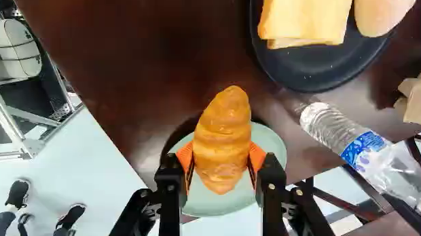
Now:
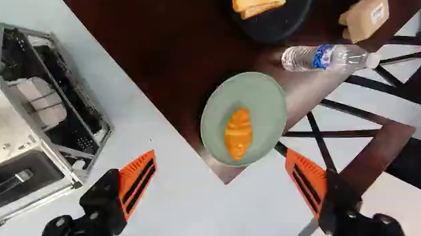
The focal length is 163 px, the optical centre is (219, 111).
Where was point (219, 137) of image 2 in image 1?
hidden
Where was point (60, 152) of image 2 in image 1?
[12, 117]
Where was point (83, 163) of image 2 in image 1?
[44, 129]
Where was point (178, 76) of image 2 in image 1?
[144, 100]
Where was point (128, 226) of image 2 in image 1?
[93, 186]
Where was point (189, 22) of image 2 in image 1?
[182, 29]
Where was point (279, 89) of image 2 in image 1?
[282, 149]
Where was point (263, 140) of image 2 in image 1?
[242, 195]
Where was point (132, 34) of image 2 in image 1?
[81, 23]
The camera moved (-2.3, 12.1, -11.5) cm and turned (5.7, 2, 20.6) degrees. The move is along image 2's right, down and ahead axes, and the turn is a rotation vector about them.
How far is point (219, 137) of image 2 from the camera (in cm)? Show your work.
In image 1: hidden, so can't triangulate
Depth by eye ≈ 41.5 cm
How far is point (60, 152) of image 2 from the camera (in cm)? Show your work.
In image 1: (12, 117)
Lens distortion: too large to triangulate
Depth by eye ≈ 48.9 cm
